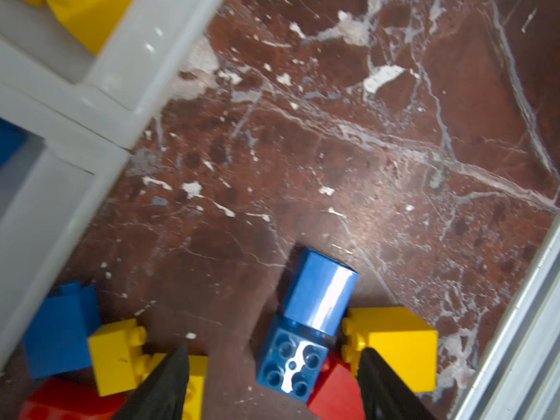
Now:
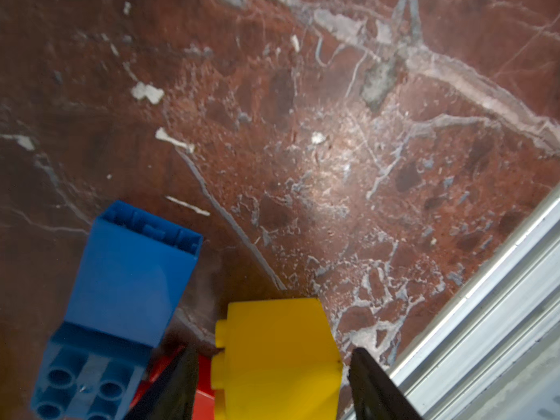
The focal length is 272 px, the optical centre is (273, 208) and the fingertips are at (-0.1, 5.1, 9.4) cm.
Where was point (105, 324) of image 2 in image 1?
[306, 318]
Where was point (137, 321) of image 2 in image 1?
[323, 317]
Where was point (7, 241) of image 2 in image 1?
[243, 273]
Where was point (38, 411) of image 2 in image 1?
[269, 379]
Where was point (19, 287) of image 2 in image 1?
[243, 304]
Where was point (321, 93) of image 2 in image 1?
[410, 185]
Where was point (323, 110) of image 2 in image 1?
[411, 193]
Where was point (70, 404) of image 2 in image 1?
[282, 377]
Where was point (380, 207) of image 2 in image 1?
[448, 245]
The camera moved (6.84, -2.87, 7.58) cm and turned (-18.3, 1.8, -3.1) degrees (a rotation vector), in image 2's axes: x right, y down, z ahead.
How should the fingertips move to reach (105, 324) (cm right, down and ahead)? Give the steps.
Same point in image 1: (306, 318)
Lens distortion: small
Corrected for the turn = (306, 318) rotated by (18.3, -1.8, 3.1) degrees = (292, 227)
Disparity in x = 292 - 105 = 187 px
Pixels from centre = 292 - 273 = 19 px
Depth = (focal length * move right - pixels from centre * move ahead) / disparity = (272 * 6.84 - 19 * 7.58) / 187 = (1860.48 - 144.02) / 187 = 1716.46 / 187 = 9.2 cm
Right of the camera: about -5.7 cm
Down from the camera: about 3.7 cm
From the fingertips = (right, down, depth) - fingertips = (-5.7, 3.7, 9.2) - (-0.1, 5.1, 9.4) = (-5.6, -1.4, -0.2) cm
Would the fingertips close on that exact spot? no
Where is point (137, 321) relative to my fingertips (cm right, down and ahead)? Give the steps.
Same point in image 1: (323, 317)
Lens distortion: small
Corrected for the turn = (323, 317) rotated by (18.3, -1.8, 3.1) degrees = (308, 227)
Disparity in x = 308 - 137 = 171 px
Pixels from centre = 308 - 273 = 35 px
Depth = (focal length * move right - pixels from centre * move ahead) / disparity = (272 * 6.84 - 35 * 7.58) / 171 = (1860.48 - 265.3) / 171 = 1595.18 / 171 = 9.3 cm
Right of the camera: about -4.7 cm
Down from the camera: about 3.6 cm
From the fingertips = (right, down, depth) - fingertips = (-4.7, 3.6, 9.3) - (-0.1, 5.1, 9.4) = (-4.6, -1.5, -0.1) cm
Would the fingertips close on that exact spot? maybe
